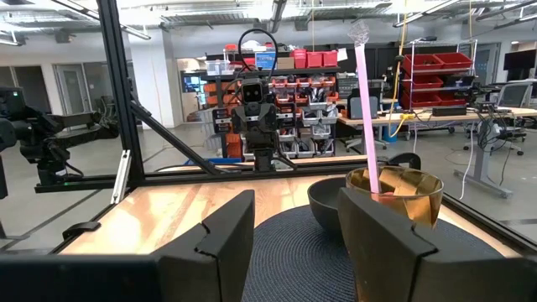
(1) How far is the pink handle located at x=358, y=49 from the end effector fingertips in cm?
Solution: ~15 centimetres
(2) How far is the cup located at x=411, y=188 from the end effector fingertips in cm?
Solution: ~23 centimetres
